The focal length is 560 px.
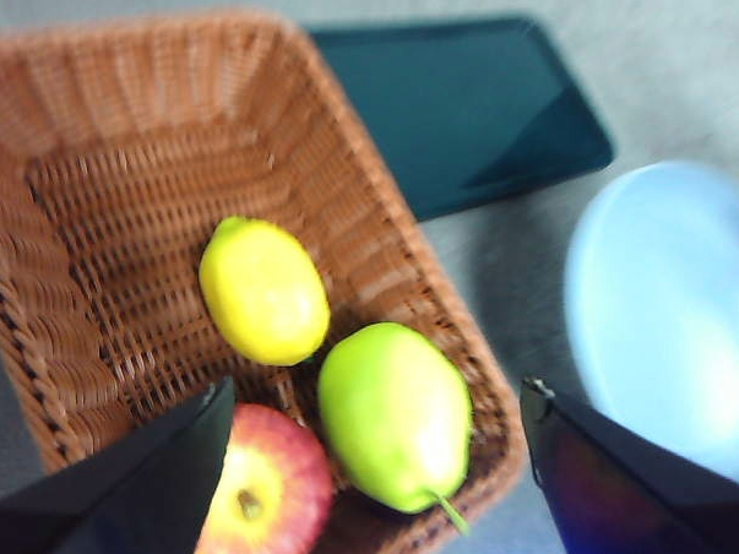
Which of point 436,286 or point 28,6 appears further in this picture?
point 28,6

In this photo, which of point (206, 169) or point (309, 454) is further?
point (206, 169)

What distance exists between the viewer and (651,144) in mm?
507

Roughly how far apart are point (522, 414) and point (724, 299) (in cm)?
33.7

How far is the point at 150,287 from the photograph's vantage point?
28.9cm

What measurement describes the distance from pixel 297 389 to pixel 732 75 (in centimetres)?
60.7

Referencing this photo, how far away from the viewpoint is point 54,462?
0.673 ft

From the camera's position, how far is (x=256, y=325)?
10.02 inches

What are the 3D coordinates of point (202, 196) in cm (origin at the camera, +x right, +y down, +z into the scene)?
(-9.5, -4.6, 32.1)

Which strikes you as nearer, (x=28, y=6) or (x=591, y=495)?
(x=591, y=495)

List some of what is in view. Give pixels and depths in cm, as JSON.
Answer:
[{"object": "brown wicker basket", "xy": [90, 159], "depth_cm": 30.4}, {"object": "yellow lemon", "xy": [262, 291], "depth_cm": 25.5}]

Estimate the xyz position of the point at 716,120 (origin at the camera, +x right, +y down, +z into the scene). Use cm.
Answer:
(35.2, -15.9, 56.4)

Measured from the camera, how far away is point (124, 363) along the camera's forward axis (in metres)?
0.270

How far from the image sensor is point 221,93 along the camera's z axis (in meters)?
0.335

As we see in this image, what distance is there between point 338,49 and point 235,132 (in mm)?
115

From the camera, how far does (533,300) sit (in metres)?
0.390

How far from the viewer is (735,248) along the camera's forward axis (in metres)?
0.390

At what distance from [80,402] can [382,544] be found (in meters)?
0.136
